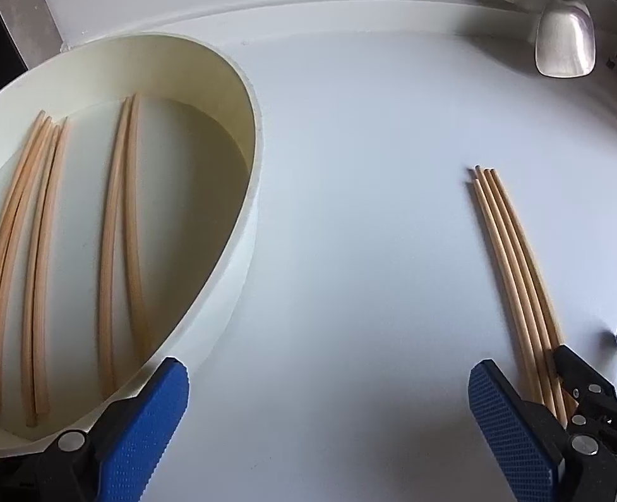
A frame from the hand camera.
Question: what is distance between the point at (163, 264) and the oval white tub @ (228, 277)
Answer in a sentence.
Answer: The direct distance between the point at (163, 264) and the oval white tub @ (228, 277) works out to 7.4 cm.

Question: What's the z-distance of the oval white tub @ (228, 277) from the camera? Answer in a sentence.
Answer: The distance from the camera to the oval white tub @ (228, 277) is 15.2 cm.

Question: How far apart are the point at (372, 439) and the point at (326, 0) in real space, point to point? Answer in a sentence.
Answer: The point at (326, 0) lies at a distance from the point at (372, 439) of about 37.6 cm.

Question: Between the point at (276, 7) and the point at (288, 195), how far is it? Answer in a sentence.
Answer: The point at (288, 195) and the point at (276, 7) sit about 21.3 cm from each other.

Question: How much distance lies between the point at (29, 305) and the point at (16, 405), point to point? Answer in a sentence.
Answer: The actual distance between the point at (29, 305) and the point at (16, 405) is close to 6.2 cm.

